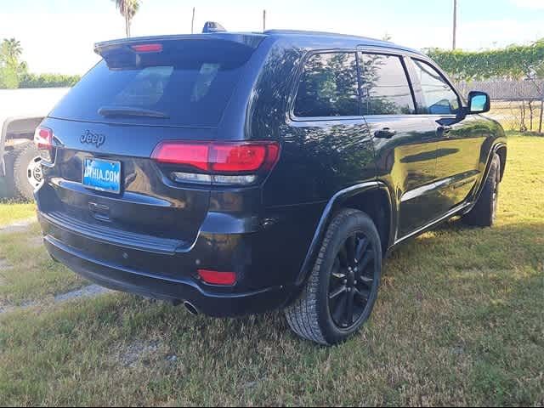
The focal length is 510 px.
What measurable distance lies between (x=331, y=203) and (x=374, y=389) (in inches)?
37.2

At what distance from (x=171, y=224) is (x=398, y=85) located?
2068mm

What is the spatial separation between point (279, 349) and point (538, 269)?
236cm

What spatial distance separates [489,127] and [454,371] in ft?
10.4

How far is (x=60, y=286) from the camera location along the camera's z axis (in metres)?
3.83

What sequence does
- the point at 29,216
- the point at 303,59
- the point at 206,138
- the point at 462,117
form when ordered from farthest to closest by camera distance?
the point at 29,216
the point at 462,117
the point at 303,59
the point at 206,138

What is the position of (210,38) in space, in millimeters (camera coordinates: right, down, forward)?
(-314, -842, 2590)

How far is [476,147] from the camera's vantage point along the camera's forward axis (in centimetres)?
468

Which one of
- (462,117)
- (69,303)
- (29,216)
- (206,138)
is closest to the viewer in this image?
(206,138)

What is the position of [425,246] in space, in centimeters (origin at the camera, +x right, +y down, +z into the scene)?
(143, 39, 474)

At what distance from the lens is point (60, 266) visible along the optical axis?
4.23m

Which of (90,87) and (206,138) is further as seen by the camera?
(90,87)

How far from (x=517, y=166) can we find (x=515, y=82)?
31.5 ft

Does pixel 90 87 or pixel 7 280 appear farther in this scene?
pixel 7 280

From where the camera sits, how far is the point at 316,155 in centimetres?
261

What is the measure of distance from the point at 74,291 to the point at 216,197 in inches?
81.2

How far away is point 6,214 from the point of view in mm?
6039

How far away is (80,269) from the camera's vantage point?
9.16ft

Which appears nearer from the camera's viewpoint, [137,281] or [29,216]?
[137,281]

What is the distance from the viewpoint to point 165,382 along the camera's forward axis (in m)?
2.52

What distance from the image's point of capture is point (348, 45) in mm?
3172

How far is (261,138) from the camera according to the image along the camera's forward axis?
2.36 m

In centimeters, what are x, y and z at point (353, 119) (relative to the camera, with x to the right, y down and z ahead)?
(48, -50, 299)
